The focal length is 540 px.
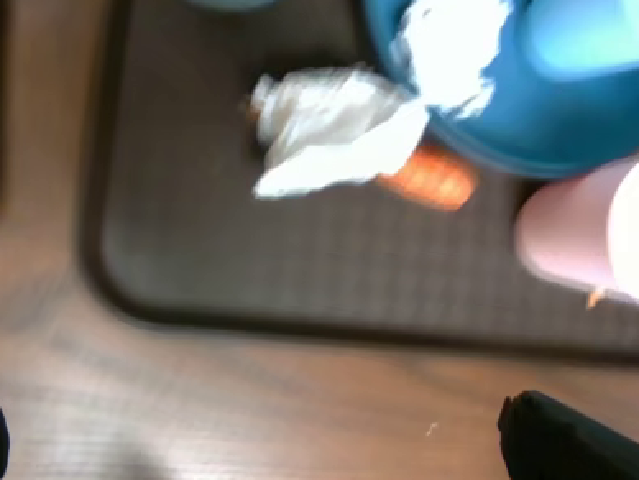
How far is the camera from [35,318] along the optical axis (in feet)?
0.851

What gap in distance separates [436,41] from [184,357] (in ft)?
0.706

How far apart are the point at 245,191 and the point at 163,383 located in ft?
0.370

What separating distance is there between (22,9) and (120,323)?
17.2cm

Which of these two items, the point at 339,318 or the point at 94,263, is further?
the point at 339,318

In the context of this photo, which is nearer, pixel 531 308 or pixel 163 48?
pixel 163 48

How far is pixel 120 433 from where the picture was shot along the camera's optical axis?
0.272 metres

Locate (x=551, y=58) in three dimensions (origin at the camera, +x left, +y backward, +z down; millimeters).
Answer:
(-133, -326, -105)

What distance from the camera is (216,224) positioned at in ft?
0.934

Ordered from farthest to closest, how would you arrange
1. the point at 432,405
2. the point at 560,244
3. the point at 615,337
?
1. the point at 615,337
2. the point at 432,405
3. the point at 560,244

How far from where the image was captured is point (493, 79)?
1.096 feet

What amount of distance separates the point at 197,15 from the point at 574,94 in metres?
0.230

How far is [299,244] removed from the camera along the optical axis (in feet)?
0.981

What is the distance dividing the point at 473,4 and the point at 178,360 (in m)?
0.253

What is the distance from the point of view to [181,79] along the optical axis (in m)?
0.280

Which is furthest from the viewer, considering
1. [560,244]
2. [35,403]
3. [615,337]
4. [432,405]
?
[615,337]

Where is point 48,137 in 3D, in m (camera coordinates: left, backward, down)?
(0.141, -0.261, -0.054)

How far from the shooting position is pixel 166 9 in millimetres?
278

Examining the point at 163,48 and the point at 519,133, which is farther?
the point at 519,133

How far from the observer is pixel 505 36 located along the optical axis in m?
0.337

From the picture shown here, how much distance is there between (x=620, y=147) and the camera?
0.312m

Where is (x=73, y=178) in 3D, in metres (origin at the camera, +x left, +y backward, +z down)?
(0.129, -0.265, -0.032)

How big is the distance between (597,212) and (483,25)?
0.120 metres
